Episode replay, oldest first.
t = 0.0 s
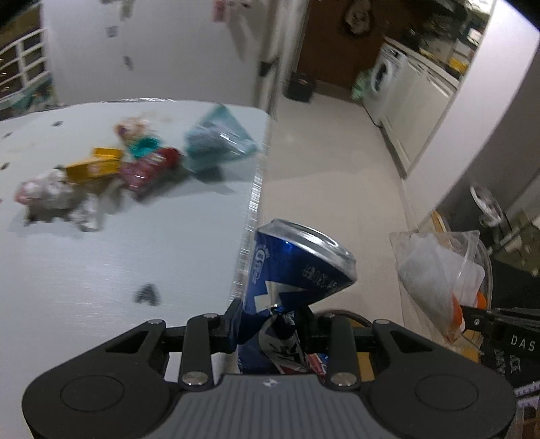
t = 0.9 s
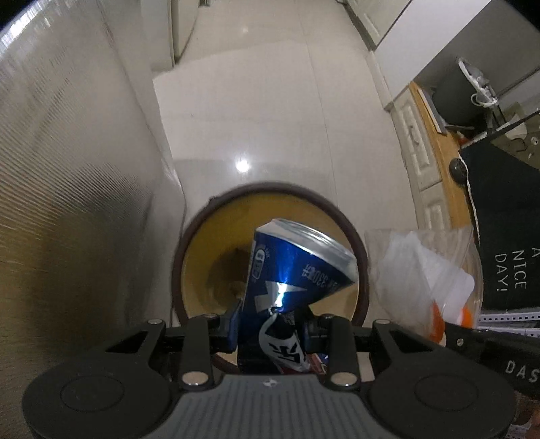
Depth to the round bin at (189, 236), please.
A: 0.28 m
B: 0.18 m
A
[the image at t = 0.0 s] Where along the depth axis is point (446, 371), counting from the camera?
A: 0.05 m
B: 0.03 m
A
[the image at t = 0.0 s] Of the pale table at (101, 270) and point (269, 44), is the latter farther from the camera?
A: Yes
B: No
A
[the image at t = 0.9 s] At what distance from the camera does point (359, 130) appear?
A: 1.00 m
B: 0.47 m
A
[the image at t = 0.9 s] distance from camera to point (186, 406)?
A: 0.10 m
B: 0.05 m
B
